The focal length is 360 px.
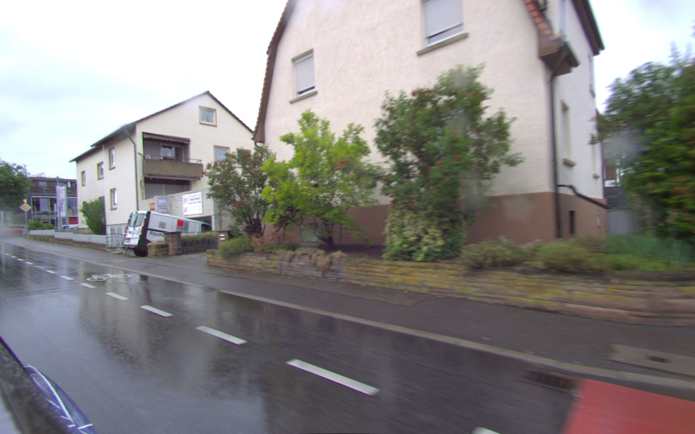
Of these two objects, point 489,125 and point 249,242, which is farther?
point 249,242

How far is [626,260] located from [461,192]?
234 cm

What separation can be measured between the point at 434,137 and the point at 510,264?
2.34 metres

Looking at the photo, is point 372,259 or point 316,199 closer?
point 372,259

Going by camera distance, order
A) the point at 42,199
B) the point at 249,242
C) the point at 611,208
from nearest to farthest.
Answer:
1. the point at 611,208
2. the point at 249,242
3. the point at 42,199

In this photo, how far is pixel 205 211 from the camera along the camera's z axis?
1690cm

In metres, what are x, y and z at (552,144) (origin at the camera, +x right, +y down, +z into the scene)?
(4.16, -1.37, 7.12)

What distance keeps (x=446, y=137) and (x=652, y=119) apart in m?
3.50

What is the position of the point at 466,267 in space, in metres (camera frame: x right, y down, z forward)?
(1.98, 0.80, 5.77)

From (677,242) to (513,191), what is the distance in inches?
108

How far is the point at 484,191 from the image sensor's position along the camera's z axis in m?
5.98

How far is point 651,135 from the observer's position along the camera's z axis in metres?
5.56

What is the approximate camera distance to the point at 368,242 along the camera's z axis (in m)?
8.67

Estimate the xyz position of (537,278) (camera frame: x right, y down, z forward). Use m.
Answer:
(2.74, 0.85, 5.06)

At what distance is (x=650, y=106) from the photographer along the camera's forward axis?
18.7 feet

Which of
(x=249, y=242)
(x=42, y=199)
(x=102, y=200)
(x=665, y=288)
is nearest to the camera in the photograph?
(x=665, y=288)

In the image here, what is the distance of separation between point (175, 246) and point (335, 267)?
30.6 feet

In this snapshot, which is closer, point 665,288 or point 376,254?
point 665,288

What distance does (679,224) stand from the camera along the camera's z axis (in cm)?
574

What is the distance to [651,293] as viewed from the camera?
14.3ft

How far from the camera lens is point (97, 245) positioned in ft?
61.3

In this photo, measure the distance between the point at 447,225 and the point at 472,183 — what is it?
105cm

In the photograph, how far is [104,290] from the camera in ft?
86.8
